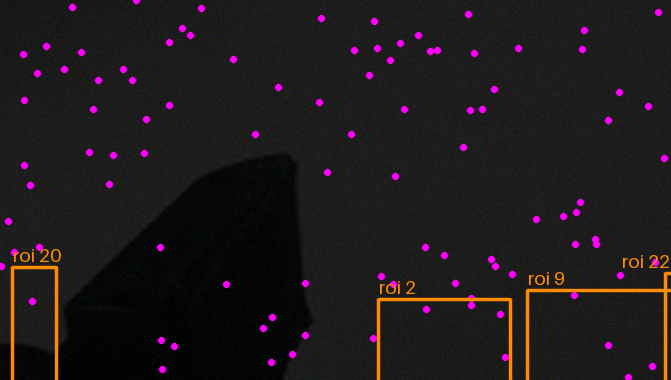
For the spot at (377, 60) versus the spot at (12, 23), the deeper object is the spot at (12, 23).
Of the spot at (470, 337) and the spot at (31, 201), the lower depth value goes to the spot at (470, 337).
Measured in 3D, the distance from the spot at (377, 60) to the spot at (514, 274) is 3.7 inches.
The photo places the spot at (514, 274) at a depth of 7.2 inches.
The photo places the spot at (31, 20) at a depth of 12.0 inches.
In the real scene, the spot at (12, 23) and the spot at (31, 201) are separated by 3.8 inches, point to point.
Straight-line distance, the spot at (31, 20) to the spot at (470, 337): 8.2 inches.
